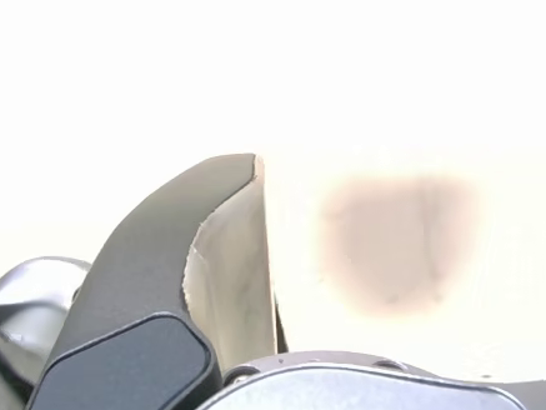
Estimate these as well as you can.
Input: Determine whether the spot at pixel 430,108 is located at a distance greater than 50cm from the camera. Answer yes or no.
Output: no
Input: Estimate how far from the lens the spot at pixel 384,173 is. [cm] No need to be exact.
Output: around 26cm
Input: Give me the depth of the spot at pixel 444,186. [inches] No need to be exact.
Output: around 10in
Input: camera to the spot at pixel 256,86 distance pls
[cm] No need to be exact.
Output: around 25cm
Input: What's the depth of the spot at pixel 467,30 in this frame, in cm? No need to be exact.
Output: around 23cm
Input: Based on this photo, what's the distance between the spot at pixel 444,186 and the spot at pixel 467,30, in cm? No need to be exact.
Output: around 8cm
